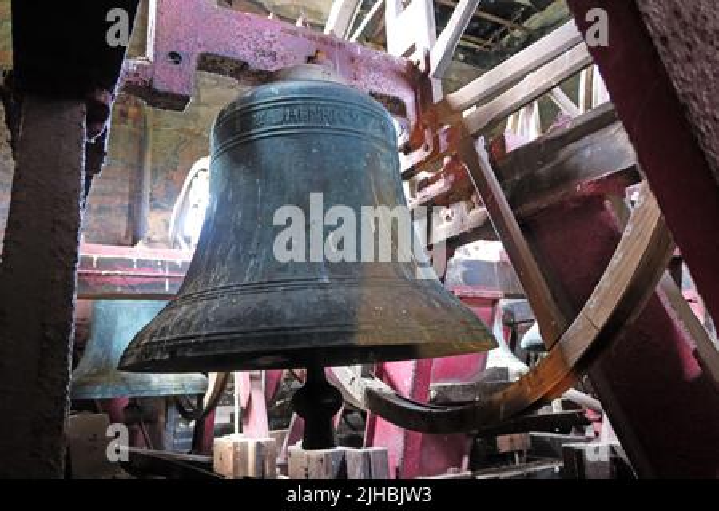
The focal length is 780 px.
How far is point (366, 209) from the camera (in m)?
1.926
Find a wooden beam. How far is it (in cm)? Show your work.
Pixel: (513, 241)
Edge pixels: (465, 136), (558, 339)
Size in the image = sqrt((558 - 465)^2 + (339 - 136)^2) = 223 px
Actual size: about 67.5 cm
Distance from the camera = focal length * actual size / size in the image = 780 * 67.5 / 223 = 236.1 cm
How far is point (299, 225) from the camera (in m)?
1.830
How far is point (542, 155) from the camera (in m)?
2.434
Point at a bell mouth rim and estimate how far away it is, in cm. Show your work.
Pixel: (307, 356)
Edge pixels: (122, 366), (492, 347)
Size in the image = sqrt((492 - 122)^2 + (366 - 347)^2) = 370 px
Actual size: about 102.9 cm
Distance from the camera = focal length * actual size / size in the image = 780 * 102.9 / 370 = 216.9 cm
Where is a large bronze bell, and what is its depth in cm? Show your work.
Pixel: (312, 288)
Edge pixels: (289, 364), (315, 80)
Size in the image = sqrt((315 - 289)^2 + (364 - 80)^2) = 285 px
Actual size: about 67.8 cm
Distance from the camera = focal length * actual size / size in the image = 780 * 67.8 / 285 = 185.6 cm
